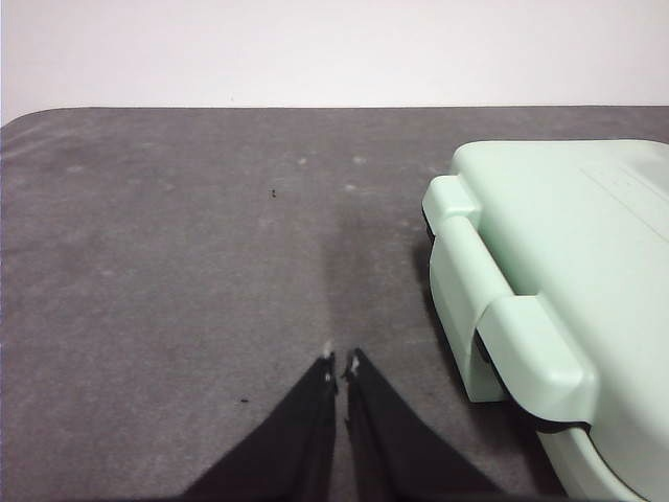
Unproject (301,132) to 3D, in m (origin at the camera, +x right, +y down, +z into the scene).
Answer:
(-0.052, -0.151, 0.602)

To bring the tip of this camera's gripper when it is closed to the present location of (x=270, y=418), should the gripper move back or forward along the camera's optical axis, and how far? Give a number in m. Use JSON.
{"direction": "back", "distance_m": 0.037}

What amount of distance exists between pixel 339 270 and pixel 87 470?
0.196m

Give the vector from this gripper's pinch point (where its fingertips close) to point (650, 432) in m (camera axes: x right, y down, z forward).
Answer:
(0.095, 0.027, 0.025)

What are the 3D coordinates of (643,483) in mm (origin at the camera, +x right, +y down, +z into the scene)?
(96, 74, 152)

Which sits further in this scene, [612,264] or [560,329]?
[612,264]

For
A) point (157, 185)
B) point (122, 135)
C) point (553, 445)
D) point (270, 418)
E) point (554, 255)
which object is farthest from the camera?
point (122, 135)

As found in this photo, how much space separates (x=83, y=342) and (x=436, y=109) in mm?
567

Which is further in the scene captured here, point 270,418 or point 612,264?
point 612,264

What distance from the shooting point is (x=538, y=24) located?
0.660 meters

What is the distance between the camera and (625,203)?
0.258m

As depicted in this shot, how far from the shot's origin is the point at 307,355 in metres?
0.280

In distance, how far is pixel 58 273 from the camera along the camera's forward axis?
34.0 centimetres

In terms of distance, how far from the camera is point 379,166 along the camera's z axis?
513 mm

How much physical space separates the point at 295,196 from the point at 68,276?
200mm

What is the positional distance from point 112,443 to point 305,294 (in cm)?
14.4

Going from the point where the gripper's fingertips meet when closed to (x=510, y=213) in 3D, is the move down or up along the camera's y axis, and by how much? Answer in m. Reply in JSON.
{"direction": "up", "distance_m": 0.050}

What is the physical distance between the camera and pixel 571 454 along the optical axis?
178 millimetres

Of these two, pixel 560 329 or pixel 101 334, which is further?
pixel 101 334

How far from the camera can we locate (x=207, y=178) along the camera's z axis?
0.480 metres

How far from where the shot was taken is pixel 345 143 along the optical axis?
0.569m

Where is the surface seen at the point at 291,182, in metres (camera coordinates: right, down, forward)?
(-0.051, -0.069, 0.475)

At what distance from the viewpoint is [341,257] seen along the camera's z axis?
365mm

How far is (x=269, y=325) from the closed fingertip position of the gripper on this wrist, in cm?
18.3

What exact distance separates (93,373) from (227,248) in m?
0.137

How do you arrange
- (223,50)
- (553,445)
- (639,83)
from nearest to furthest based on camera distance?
(553,445) < (223,50) < (639,83)

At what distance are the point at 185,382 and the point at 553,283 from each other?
0.194 meters
